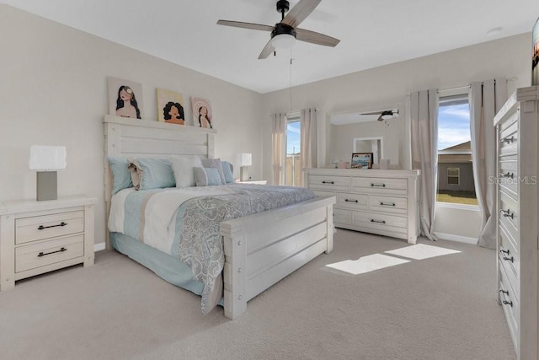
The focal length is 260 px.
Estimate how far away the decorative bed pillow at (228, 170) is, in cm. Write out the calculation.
Endpoints: (226, 161), (229, 183)
Actual size ≈ 35.0 cm
Size in pixels = √((229 - 226)² + (183 - 161)²) = 22 px
Depth = focal length · actual size / size in pixels = 260 · 35.0 / 22 = 413.6 cm
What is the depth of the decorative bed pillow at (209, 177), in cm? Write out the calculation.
Endpoints: (194, 176), (220, 176)
Actual size ≈ 34.1 cm
Size in pixels = 220 - 194 = 26 px
Depth = focal length · actual size / size in pixels = 260 · 34.1 / 26 = 341.0 cm
